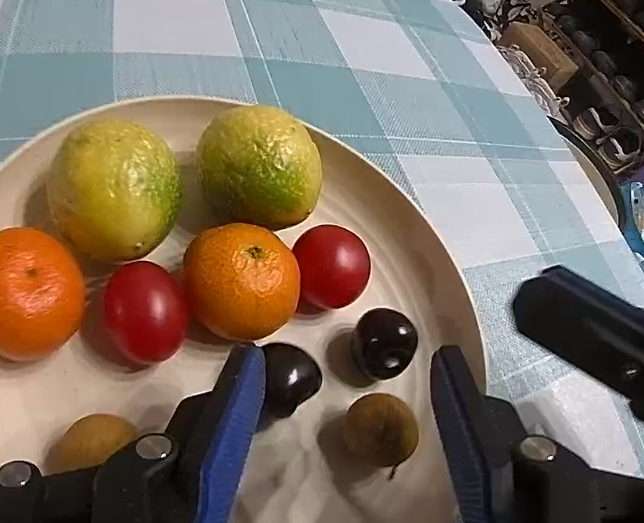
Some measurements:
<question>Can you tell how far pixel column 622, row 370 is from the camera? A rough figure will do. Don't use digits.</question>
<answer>One hundred eleven millimetres.</answer>
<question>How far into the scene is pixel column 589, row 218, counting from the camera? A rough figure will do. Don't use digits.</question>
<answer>Three hundred eighteen millimetres.</answer>
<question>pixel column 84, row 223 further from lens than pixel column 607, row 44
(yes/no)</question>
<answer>No.</answer>
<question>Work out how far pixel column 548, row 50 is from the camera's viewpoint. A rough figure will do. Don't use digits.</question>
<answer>One thousand three hundred fifty-eight millimetres.</answer>
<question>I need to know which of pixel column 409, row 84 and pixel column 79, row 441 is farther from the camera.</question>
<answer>Pixel column 409, row 84.</answer>
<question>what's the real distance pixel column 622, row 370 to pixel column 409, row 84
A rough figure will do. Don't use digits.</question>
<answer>Two hundred fifty-one millimetres.</answer>
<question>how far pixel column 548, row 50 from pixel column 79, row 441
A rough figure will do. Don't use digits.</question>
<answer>One thousand six hundred sixty-five millimetres.</answer>
